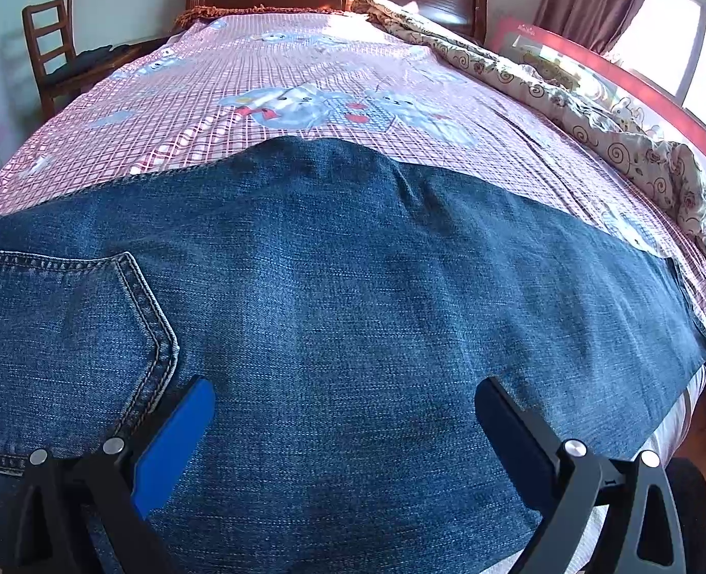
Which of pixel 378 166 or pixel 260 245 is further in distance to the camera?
pixel 378 166

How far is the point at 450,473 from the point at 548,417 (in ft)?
0.192

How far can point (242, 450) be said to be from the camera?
0.293 ft

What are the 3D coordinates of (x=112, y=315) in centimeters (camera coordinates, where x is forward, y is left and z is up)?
(10.1, 9.8, -1.1)

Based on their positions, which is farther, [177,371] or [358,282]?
[358,282]

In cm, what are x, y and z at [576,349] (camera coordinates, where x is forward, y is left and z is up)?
(14.4, -12.8, -3.5)

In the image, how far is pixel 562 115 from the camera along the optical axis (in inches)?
22.48

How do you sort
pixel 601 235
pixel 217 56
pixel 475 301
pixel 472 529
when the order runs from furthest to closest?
pixel 217 56
pixel 601 235
pixel 475 301
pixel 472 529

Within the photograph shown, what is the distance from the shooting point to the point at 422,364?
0.124 m

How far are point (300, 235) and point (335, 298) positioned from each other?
0.127 ft

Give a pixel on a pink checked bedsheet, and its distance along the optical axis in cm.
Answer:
(292, 78), 37.6 cm

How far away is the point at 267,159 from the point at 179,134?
0.123m

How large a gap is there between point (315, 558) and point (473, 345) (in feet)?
0.358

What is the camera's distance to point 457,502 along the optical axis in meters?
0.090

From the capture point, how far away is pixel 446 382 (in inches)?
4.76

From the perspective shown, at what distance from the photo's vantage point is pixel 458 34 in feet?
4.657

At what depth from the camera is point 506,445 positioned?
7.8 centimetres

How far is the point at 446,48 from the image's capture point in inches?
31.86
